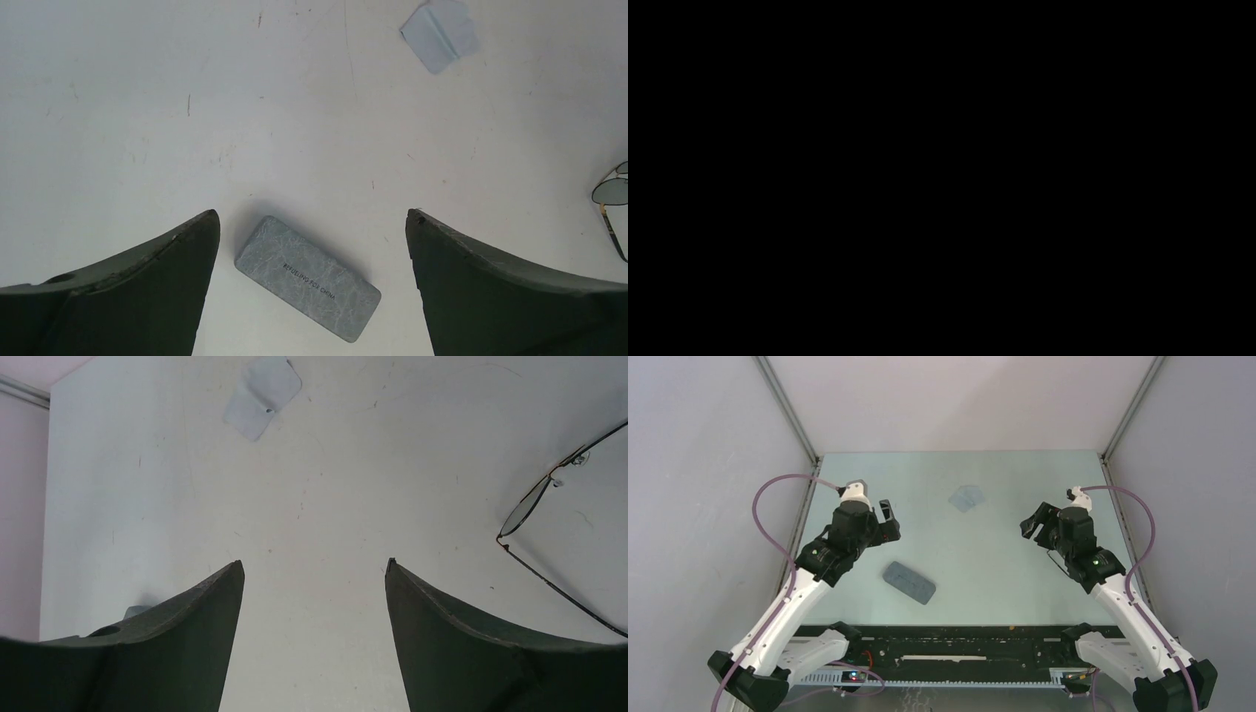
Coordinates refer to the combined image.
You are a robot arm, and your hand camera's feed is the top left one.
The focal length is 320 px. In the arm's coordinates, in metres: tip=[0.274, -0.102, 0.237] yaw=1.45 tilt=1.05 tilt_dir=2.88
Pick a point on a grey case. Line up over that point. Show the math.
Grey case: at (308, 277)
Spot straight below the gripper: (269, 222)
Error right in the picture ≈ 0.043 m
Error up in the picture ≈ -0.059 m
Picture right, in the arm's axes = (cos(yaw), sin(yaw)) = (cos(1.45), sin(1.45)) = (0.121, 0.993)
Picture up, in the arm's axes = (-sin(yaw), cos(yaw)) = (-0.993, 0.121)
Move = error right × picture right + error up × picture up = 0.043 × (0.121, 0.993) + (-0.059) × (-0.993, 0.121) = (0.064, 0.036) m
New position = tip + move = (0.274, -0.102) + (0.064, 0.036) = (0.338, -0.066) m
Distance to move = √(0.064² + 0.036²) = 0.073 m
Lined up before moving (within 0.02 m)? 0.073 ≥ 0.02, so no
